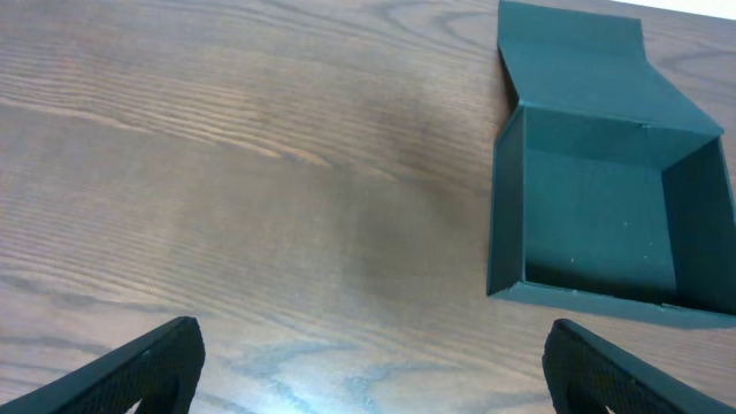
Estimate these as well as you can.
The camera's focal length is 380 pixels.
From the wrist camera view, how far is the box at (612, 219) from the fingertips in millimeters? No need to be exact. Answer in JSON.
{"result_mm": 417}

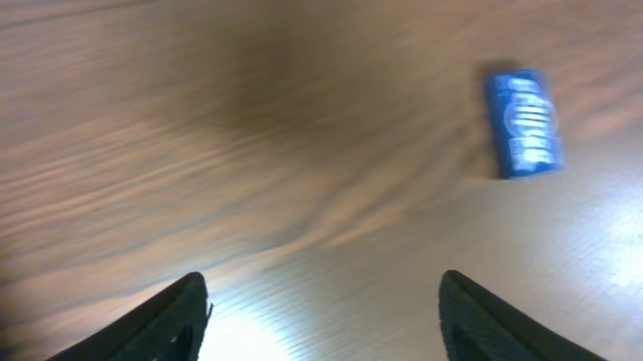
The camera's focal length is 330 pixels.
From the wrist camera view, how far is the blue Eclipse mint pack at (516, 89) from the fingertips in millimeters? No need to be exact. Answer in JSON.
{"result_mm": 220}

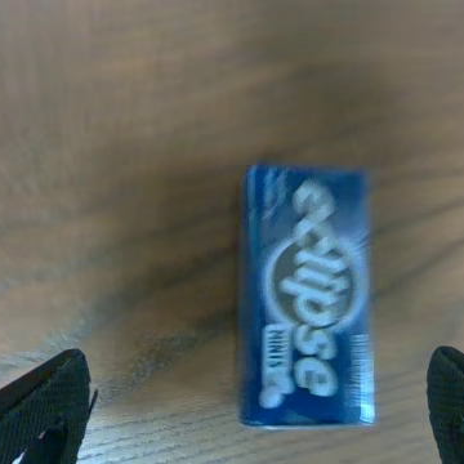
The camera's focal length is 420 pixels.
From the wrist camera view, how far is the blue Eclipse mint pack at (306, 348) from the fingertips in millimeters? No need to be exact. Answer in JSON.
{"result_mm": 31}

